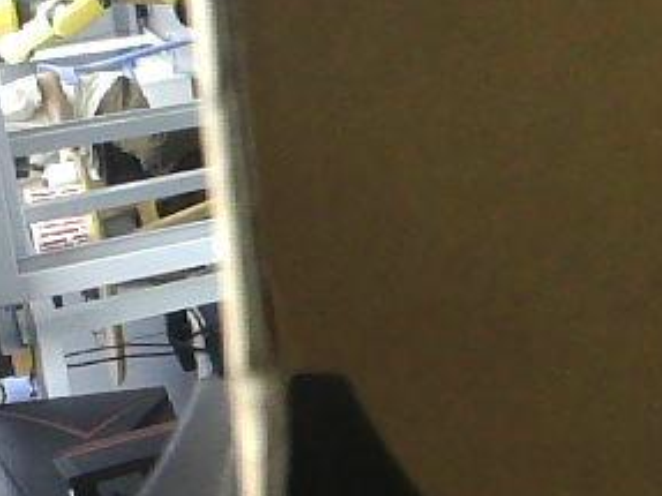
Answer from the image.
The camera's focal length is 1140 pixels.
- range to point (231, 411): 10.7 cm
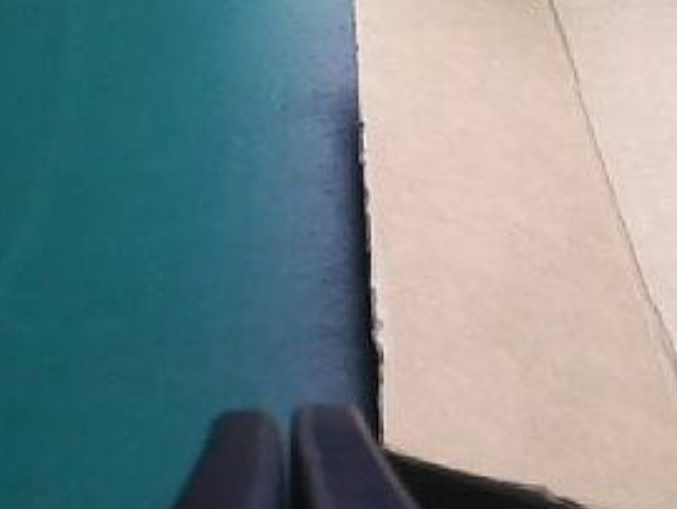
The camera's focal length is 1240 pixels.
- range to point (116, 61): 49.8 cm
